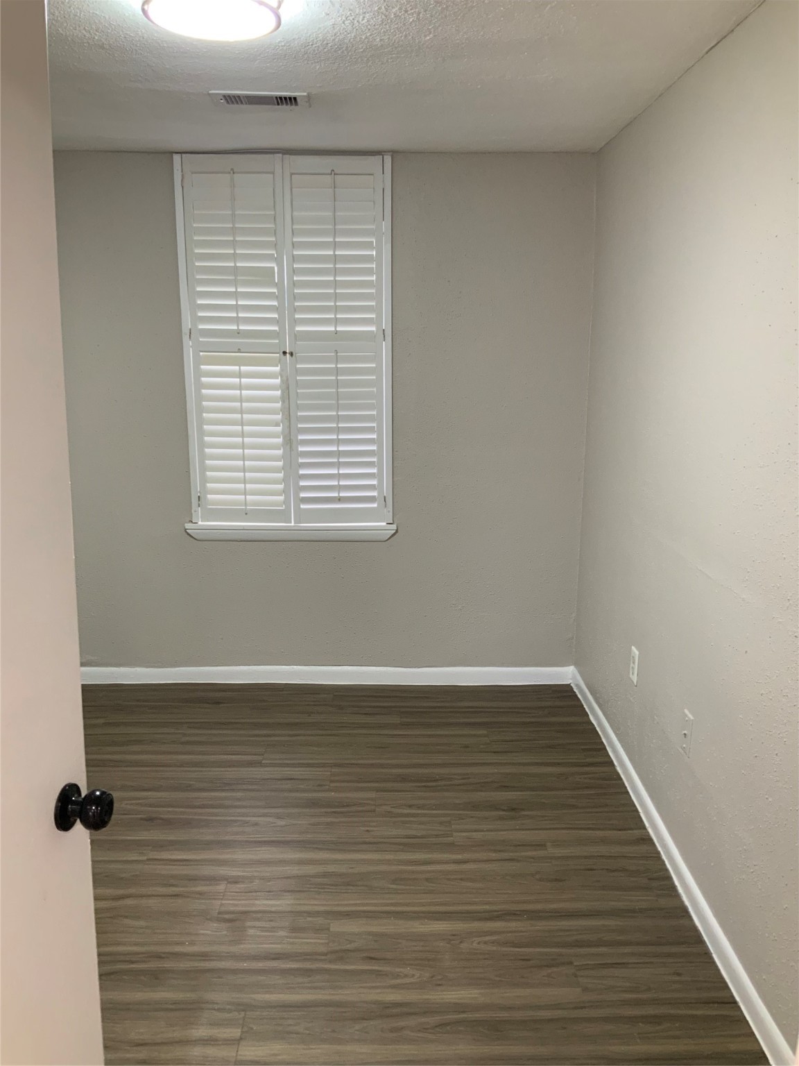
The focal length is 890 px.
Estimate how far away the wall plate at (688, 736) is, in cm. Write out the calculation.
Edges: (689, 711), (684, 755)
True size ≈ 12.6 cm
Size in pixels = √((689 − 684)² + (755 − 711)²) = 44 px
Distance = focal length × true size / size in pixels = 890 × 12.6 / 44 = 254.9 cm
